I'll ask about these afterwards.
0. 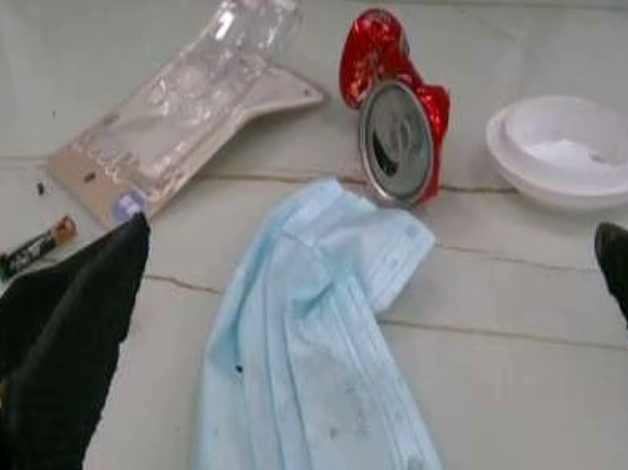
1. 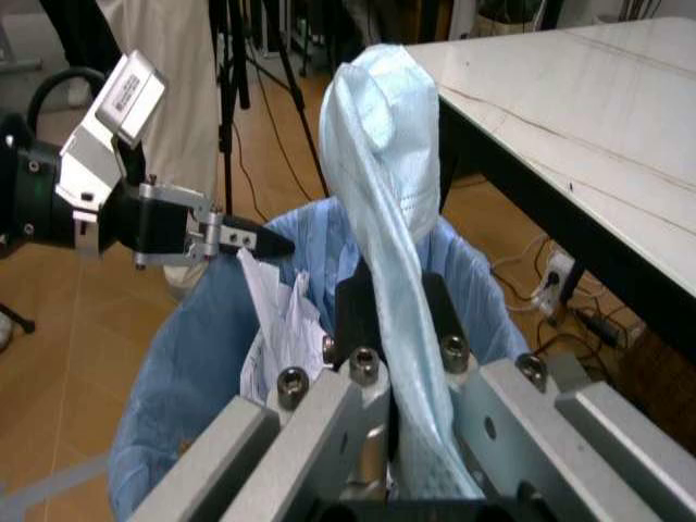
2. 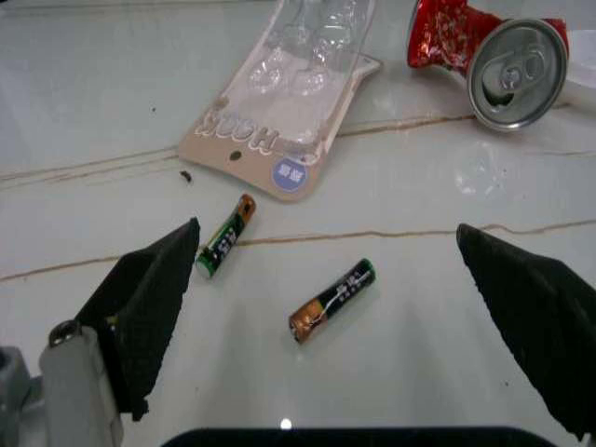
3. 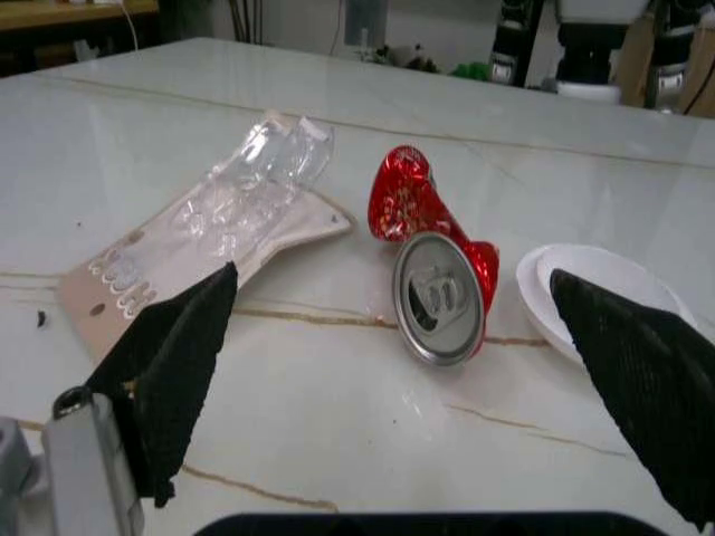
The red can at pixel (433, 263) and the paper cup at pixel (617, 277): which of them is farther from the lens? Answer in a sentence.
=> It's the paper cup.
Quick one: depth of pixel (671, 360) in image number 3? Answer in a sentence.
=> That's 7.6 cm.
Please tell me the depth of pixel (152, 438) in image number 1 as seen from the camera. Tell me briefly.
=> Looks like 20.6 cm.
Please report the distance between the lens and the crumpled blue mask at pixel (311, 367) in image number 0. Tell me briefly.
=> 21.3 cm or so.
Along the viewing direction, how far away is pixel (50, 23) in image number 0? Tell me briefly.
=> Roughly 53.2 cm from the viewpoint.
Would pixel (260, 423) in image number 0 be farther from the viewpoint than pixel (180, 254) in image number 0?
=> No
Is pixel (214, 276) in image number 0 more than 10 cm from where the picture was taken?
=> Yes
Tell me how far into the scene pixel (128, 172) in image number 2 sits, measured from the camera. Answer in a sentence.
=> The depth is 19.0 cm.
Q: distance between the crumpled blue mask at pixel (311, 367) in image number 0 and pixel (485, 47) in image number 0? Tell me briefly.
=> About 31.0 cm apart.
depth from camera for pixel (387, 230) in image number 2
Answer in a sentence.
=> Its depth is about 14.8 cm.
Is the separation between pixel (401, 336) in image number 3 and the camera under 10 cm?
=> No
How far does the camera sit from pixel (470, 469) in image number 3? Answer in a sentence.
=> The camera is 14.7 cm from pixel (470, 469) in image number 3.
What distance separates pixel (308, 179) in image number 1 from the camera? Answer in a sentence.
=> It's 184.5 cm away.
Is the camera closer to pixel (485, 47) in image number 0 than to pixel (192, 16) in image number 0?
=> Yes
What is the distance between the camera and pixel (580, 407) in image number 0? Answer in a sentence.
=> It's about 19.4 cm away.
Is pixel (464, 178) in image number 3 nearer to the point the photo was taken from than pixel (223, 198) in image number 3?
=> No
